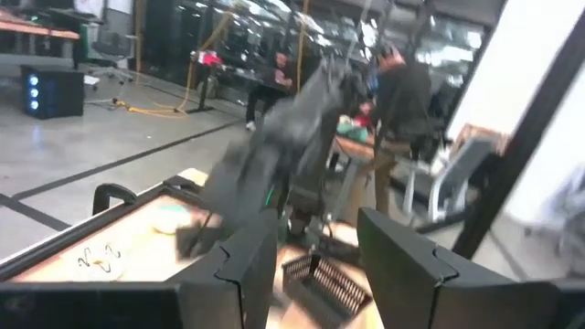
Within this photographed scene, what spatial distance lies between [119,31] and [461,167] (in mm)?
5099

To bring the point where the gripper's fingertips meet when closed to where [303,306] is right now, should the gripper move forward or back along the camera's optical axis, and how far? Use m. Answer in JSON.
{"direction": "forward", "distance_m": 0.442}

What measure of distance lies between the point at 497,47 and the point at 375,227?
450.4 centimetres

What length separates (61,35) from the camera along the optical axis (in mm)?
2974

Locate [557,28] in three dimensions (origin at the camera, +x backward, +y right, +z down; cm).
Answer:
(-336.1, 301.1, -159.0)

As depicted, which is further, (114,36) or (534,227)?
(114,36)

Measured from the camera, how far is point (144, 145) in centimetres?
328.1

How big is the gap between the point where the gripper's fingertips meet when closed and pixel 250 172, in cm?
17.3

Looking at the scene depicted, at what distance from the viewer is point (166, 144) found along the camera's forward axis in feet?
11.426

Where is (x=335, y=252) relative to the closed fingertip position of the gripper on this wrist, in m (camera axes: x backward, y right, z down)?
(-0.613, 0.091, 0.189)

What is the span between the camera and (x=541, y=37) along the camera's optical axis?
3414 millimetres

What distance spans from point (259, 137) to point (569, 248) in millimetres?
4803

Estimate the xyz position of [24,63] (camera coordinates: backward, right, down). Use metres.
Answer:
(-2.987, -2.753, -1.060)

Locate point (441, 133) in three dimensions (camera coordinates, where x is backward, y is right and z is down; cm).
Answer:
(-217.1, 108.7, -24.8)

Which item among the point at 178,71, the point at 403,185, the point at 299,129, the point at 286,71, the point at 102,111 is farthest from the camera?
the point at 178,71

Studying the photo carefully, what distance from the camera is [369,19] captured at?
3.907 m

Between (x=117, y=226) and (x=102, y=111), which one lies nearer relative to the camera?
(x=117, y=226)

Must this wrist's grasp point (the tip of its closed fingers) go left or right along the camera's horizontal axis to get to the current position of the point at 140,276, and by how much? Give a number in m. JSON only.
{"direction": "left", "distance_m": 0.285}

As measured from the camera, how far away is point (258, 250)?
7.1 cm

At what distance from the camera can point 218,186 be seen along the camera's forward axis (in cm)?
27.5

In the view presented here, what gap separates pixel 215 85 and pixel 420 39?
160.47 inches

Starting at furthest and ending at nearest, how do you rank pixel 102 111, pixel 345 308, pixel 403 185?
pixel 102 111
pixel 403 185
pixel 345 308

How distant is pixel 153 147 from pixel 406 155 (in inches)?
104.80

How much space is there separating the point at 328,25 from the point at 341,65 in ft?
13.511

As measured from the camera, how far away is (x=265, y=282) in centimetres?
7.9

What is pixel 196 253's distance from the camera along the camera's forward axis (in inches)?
11.64

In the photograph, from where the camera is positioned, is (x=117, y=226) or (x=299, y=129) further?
(x=117, y=226)
